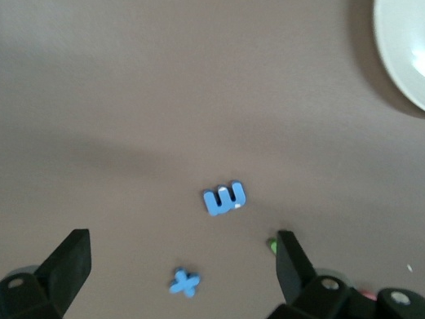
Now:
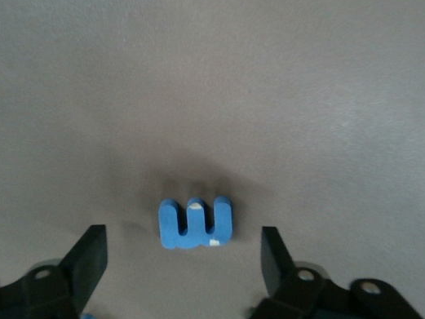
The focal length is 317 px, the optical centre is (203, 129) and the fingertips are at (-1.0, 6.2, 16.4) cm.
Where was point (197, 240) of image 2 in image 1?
[228, 207]
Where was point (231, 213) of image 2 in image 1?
[242, 187]
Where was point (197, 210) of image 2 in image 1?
[224, 191]
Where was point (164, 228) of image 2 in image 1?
[209, 205]
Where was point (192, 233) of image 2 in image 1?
[224, 204]
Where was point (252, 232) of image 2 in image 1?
[256, 195]
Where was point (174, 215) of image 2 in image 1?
[213, 196]
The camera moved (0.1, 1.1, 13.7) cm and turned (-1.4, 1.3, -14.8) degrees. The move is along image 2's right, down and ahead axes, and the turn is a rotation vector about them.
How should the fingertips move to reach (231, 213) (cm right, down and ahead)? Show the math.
In image 1: (242, 187)
Lens distortion: small
Without the rotation = (242, 187) rotated by (1.4, -1.3, 14.8) degrees = (220, 186)
Disparity in y = 186 − 213 = -27 px
Pixels from centre = 186 − 129 = 57 px
Depth = (focal length × move down − pixels from centre × move ahead) / disparity = (317 × 1.1 − 57 × 13.7) / (-27) = (348.7 − 780.9) / (-27) = -432.2 / (-27) = 16.0 cm
Right of the camera = (x − centre x) × depth / focal length = (231 − 203) × 16.0 / 317 = 1.4 cm
Down from the camera = (y − centre y) × depth / focal length = (213 − 129) × 16.0 / 317 = 4.2 cm
Offset = (right, down, depth) − fingertips = (1.4, 4.2, 16.0) − (-1.0, 6.2, 16.4) = (2.4, -2.0, -0.4) cm
If I closed now, would that point be between the fingertips? no
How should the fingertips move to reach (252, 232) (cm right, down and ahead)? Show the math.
In image 1: (256, 195)
Lens distortion: small
Without the rotation = (256, 195) rotated by (1.4, -1.3, 14.8) degrees = (231, 197)
Disparity in y = 197 − 232 = -35 px
Pixels from centre = 197 − 129 = 68 px
Depth = (focal length × move down − pixels from centre × move ahead) / disparity = (317 × 1.1 − 68 × 13.7) / (-35) = (348.7 − 931.6) / (-35) = -582.9 / (-35) = 16.7 cm
Right of the camera = (x − centre x) × depth / focal length = (252 − 203) × 16.7 / 317 = 2.6 cm
Down from the camera = (y − centre y) × depth / focal length = (232 − 129) × 16.7 / 317 = 5.4 cm
Offset = (right, down, depth) − fingertips = (2.6, 5.4, 16.7) − (-1.0, 6.2, 16.4) = (3.6, -0.8, 0.3) cm
If I closed now, would that point be between the fingertips? maybe
